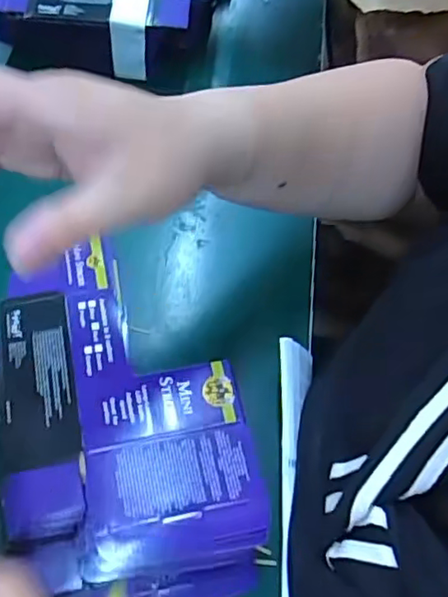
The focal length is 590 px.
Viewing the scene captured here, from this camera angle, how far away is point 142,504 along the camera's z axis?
323 millimetres

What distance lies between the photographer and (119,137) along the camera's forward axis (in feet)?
0.751

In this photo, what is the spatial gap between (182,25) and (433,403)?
36.8cm

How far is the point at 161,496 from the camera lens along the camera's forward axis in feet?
1.068

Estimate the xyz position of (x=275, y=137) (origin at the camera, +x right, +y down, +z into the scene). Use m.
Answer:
(0.025, -0.085, 0.309)

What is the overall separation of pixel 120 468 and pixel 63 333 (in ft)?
0.298

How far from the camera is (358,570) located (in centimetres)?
25.1

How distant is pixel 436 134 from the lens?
355 millimetres

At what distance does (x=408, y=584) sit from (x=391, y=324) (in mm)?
139

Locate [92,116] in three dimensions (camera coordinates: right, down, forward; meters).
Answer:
(-0.053, -0.073, 0.229)

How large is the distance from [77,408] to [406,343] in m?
0.185

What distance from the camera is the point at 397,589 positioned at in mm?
237

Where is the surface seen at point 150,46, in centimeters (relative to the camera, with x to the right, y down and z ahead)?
(-6.6, -21.9, 49.5)

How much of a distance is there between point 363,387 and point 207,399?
8.9 centimetres

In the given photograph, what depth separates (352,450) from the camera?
0.929 ft

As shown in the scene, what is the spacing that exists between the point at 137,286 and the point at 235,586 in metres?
0.201

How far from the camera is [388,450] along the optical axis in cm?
26.2

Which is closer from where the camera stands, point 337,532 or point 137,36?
point 337,532

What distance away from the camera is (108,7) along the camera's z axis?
0.478 m
